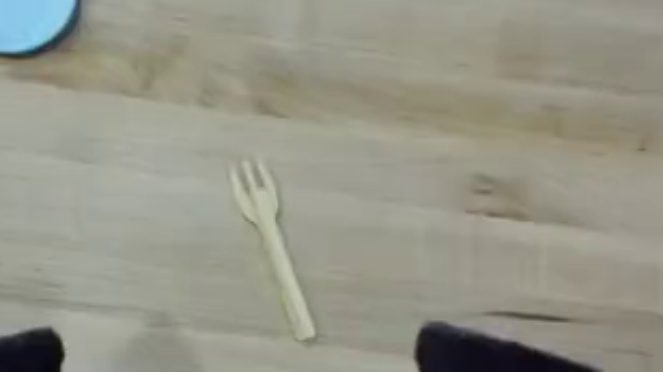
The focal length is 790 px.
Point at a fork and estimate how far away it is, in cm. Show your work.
Pixel: (270, 248)
Edges: (242, 160), (318, 335)
Apparent span = √((318 − 242)² + (335 − 160)²) = 191 px
Real span ≈ 11.5 cm
Depth = focal length × real span ÷ apparent span = 790 × 11.5 ÷ 191 = 47.6 cm
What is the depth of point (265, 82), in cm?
48.8
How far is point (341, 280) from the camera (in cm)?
46.4
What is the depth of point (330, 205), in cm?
47.3
